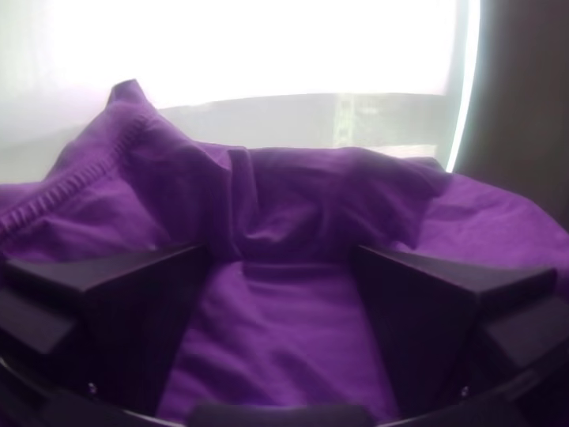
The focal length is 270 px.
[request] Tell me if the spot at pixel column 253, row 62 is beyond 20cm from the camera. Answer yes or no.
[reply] Yes.
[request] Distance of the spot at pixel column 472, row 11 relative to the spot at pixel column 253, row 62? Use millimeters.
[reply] Approx. 405mm.
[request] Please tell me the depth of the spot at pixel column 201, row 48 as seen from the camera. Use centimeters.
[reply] Approx. 29.2cm.
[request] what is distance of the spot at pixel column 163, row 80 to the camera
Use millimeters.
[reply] Approx. 309mm.
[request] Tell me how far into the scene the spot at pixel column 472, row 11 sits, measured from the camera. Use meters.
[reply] Approx. 0.286m.
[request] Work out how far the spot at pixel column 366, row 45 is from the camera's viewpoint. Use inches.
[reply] Approx. 12.4in.
